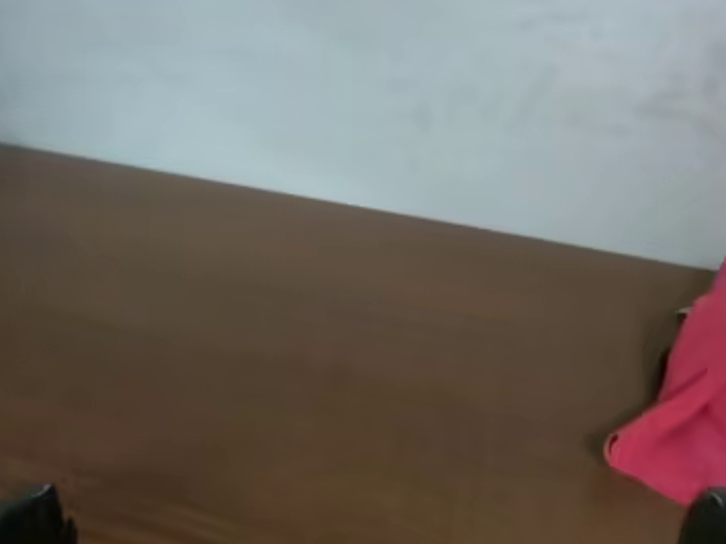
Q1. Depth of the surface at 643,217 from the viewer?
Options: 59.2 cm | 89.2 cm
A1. 59.2 cm

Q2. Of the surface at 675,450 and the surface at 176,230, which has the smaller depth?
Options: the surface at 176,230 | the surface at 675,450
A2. the surface at 675,450

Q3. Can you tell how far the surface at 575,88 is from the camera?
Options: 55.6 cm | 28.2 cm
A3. 55.6 cm

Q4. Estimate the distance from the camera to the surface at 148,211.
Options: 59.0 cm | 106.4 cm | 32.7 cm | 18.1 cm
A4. 59.0 cm

